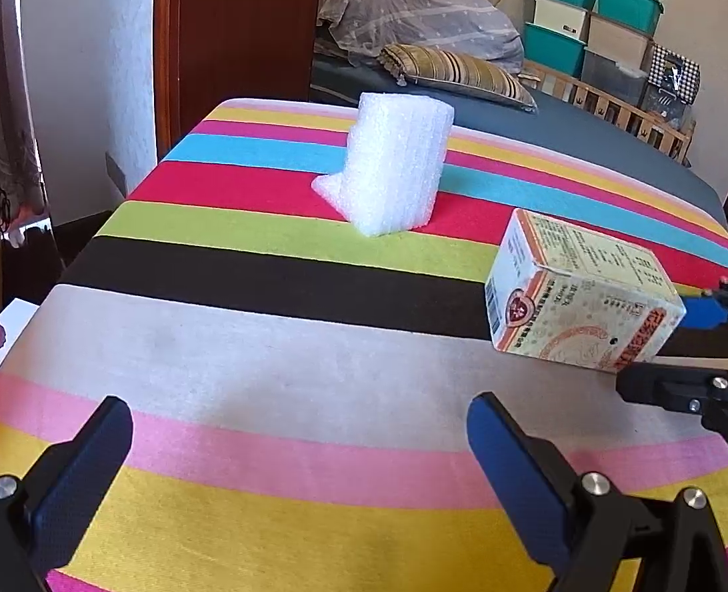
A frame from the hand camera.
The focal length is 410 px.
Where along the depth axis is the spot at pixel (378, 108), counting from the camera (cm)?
Estimated at 20 cm.
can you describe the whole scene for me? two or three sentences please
a table covered with a brightly striped cloth holds a piece of white foam and a small printed box, with dark gripper fingers reaching in from the edges. behind it there's a bed with a striped pillow, and some storage bins are stacked in the far corner.
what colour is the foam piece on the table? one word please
white
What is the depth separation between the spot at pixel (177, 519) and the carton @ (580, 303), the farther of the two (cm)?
Around 6 cm, I think.
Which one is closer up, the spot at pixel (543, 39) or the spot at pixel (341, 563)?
The nearer one is the spot at pixel (341, 563).
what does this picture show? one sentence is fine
it shows a robot gripper's view of a striped tablecloth with a chunk of white foam and a small printed box on it, in what looks like a bedroom.
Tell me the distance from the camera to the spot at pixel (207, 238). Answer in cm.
Maybe 22 cm.
